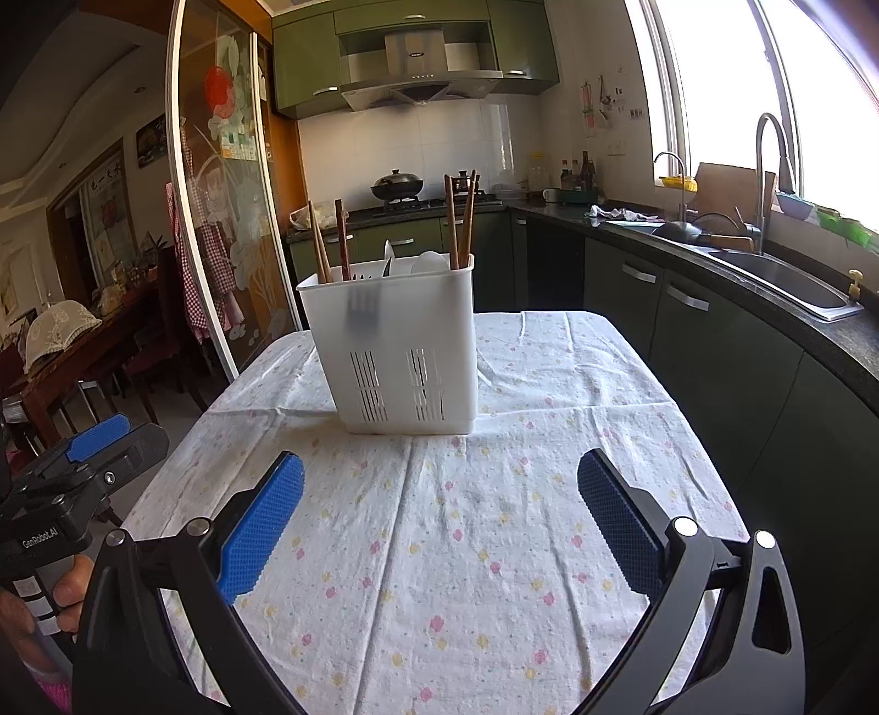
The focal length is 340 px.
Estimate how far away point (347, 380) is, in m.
0.30
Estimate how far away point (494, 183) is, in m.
2.17
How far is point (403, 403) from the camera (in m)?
0.31
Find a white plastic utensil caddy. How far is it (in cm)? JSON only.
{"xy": [395, 341], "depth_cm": 27.1}
